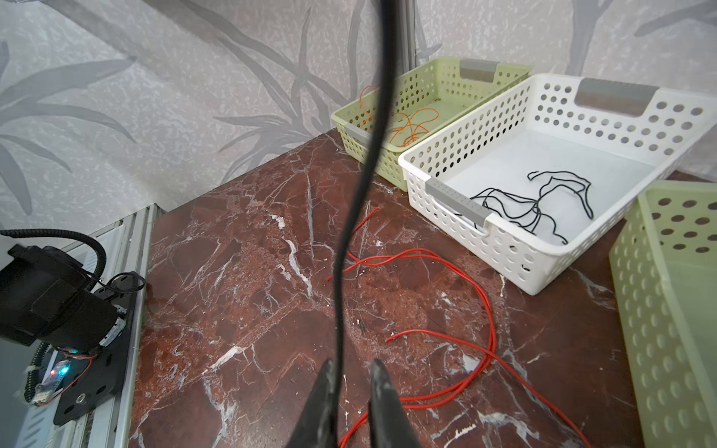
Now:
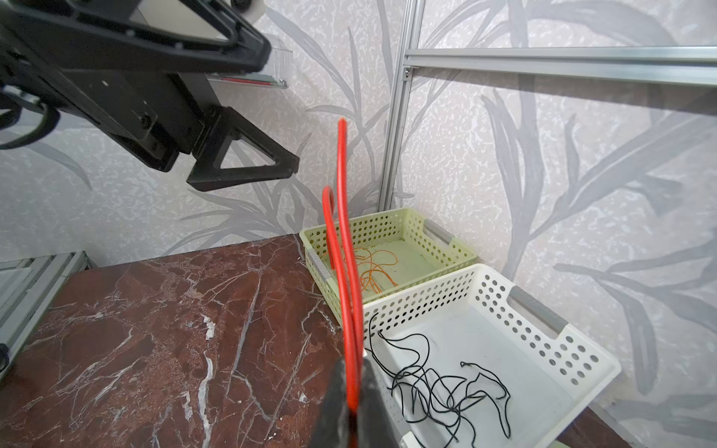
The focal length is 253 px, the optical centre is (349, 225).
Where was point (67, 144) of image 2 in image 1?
[96, 101]
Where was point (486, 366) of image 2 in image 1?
[558, 169]
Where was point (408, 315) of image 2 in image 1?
[463, 152]
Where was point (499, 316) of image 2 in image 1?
[566, 125]
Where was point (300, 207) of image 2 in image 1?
[323, 106]
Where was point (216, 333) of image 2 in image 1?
[287, 223]
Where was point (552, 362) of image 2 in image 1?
[639, 143]
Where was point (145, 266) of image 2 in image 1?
[207, 197]
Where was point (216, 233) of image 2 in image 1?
[254, 156]
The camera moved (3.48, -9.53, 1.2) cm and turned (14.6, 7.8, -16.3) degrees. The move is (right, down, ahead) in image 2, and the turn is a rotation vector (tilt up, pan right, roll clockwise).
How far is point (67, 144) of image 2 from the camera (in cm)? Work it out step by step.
Match in image 1: (96, 101)
Lens distortion: small, but non-square pixels can throw off triangulation
Depth by eye ≈ 44.9 cm
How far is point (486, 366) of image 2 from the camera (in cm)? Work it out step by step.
Match in image 1: (558, 169)
Lens distortion: small, but non-square pixels can throw off triangulation
Depth by eye ≈ 38.2 cm
